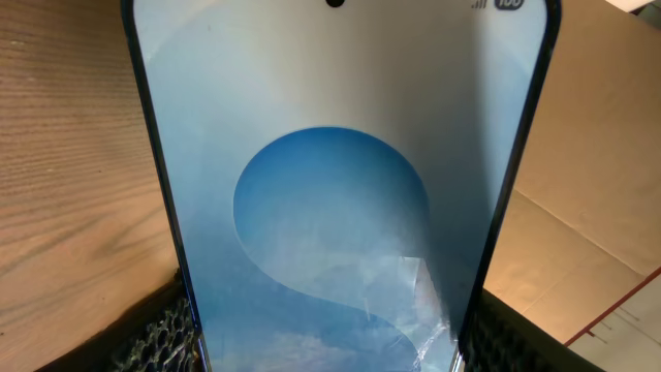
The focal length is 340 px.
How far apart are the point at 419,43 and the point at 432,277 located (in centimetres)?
5.4

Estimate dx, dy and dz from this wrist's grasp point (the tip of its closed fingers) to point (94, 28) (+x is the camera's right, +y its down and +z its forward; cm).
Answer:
(-10.9, -10.7, 5.8)

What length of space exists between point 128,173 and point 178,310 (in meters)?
0.20

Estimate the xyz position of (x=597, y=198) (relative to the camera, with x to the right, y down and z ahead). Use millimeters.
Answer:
(604, 29, 759)

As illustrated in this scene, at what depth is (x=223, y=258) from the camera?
0.08 m

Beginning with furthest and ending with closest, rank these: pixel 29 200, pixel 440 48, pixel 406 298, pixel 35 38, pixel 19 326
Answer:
pixel 19 326 → pixel 29 200 → pixel 35 38 → pixel 406 298 → pixel 440 48

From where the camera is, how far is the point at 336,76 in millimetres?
66

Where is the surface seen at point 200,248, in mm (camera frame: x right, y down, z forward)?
(-32, 15, 82)

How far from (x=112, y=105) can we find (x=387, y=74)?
0.19 m

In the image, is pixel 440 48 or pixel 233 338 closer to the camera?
pixel 440 48

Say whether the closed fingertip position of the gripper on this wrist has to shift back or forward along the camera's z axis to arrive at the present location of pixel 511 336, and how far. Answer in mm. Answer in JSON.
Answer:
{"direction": "back", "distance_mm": 25}

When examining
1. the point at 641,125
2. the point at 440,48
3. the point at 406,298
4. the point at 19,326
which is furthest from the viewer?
the point at 641,125

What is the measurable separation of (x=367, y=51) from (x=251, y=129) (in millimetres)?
28

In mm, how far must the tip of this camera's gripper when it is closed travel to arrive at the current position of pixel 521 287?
931

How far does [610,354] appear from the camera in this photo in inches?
121.62

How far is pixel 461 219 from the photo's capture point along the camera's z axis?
3.05 inches

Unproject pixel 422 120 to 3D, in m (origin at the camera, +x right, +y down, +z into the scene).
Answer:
(0.019, -0.014, 0.069)

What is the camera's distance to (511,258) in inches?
33.43

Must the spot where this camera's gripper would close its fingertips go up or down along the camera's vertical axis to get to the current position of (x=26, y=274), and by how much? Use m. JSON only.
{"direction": "down", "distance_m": 0.024}

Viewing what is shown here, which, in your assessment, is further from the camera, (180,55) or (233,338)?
(233,338)

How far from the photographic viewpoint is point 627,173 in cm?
72.9

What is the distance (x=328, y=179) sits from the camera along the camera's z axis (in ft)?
0.25

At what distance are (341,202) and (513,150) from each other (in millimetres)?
39

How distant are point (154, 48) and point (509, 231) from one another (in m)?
0.92

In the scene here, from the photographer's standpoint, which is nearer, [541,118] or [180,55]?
[180,55]

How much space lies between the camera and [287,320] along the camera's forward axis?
8.9 cm

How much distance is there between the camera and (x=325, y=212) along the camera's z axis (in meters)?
0.08
